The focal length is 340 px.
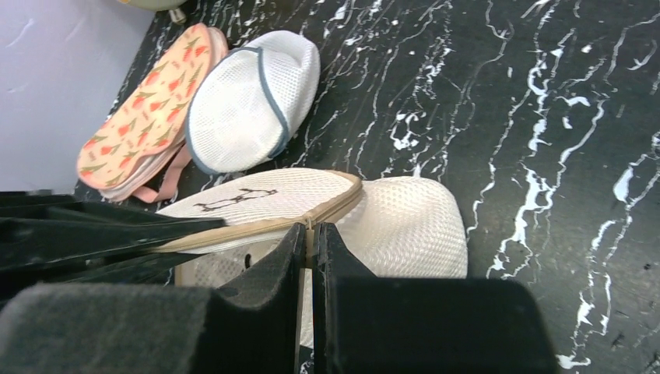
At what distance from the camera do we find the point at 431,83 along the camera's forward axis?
344 millimetres

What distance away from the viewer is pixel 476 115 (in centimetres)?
31.6

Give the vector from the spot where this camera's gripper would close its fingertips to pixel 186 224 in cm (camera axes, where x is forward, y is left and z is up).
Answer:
(0.7, 5.9, 0.2)

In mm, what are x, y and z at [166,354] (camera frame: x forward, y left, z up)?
(29, 14, -14)

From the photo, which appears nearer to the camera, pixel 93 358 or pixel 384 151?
pixel 93 358

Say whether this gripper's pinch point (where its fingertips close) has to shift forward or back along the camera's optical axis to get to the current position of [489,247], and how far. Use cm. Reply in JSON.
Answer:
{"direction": "forward", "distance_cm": 13.8}

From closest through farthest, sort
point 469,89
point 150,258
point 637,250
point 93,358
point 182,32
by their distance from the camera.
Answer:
point 93,358
point 150,258
point 637,250
point 469,89
point 182,32

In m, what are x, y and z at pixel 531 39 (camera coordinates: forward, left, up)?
(0.308, -0.186, 0.139)

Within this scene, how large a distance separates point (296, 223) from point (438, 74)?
0.269 m

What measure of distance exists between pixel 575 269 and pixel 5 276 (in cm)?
33.6

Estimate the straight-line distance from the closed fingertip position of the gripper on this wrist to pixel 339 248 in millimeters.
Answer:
43

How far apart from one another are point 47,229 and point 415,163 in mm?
286

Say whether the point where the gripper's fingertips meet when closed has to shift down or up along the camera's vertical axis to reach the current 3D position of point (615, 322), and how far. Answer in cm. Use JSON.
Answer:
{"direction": "down", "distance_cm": 7.8}

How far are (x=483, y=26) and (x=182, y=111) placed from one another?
0.389m

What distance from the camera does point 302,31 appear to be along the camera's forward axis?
0.445 m

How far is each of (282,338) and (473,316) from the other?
47 mm

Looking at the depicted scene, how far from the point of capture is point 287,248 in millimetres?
108

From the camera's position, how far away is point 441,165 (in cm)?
32.2

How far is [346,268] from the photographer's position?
9.0cm

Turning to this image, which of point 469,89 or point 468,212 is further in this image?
point 469,89

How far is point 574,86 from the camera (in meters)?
0.283

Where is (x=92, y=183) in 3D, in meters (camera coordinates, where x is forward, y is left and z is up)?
(0.525, 0.374, 0.011)

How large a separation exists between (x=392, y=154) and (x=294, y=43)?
6.83 inches

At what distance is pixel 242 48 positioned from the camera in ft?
1.372

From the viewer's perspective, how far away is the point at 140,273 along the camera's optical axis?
14.3 cm

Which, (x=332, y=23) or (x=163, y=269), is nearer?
(x=163, y=269)

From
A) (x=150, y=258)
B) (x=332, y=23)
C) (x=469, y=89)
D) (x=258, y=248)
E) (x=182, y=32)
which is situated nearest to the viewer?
(x=150, y=258)
